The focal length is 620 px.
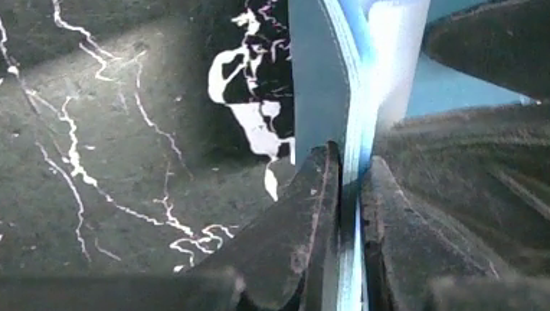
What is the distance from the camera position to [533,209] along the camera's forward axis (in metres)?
0.135

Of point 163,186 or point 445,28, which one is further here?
point 163,186

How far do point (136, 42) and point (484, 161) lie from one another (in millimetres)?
124

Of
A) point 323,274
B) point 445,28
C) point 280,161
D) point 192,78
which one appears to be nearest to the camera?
point 323,274

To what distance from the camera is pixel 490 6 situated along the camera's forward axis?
170 mm

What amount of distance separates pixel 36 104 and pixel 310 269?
0.503ft

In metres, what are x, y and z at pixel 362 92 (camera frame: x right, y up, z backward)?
(0.018, 0.013, -0.128)

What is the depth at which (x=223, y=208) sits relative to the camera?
0.835 ft

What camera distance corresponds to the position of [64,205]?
228 mm

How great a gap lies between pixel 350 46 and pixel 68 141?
0.122 metres

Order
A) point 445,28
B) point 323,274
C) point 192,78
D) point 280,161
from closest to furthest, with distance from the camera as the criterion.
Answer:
point 323,274 → point 445,28 → point 192,78 → point 280,161

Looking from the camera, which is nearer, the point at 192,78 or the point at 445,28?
the point at 445,28

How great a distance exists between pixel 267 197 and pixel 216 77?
6.0cm

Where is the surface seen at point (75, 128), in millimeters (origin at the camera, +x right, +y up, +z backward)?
(-65, 9, -216)

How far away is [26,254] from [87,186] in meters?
0.031

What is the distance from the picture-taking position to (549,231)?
0.136 meters

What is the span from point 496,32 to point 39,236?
0.548 feet

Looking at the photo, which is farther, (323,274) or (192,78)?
(192,78)

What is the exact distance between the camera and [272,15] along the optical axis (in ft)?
0.732

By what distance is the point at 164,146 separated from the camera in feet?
0.760

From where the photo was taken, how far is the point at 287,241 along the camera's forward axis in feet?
0.299

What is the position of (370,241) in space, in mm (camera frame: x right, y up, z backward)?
(14, -12, -91)

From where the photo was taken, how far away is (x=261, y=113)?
0.789ft
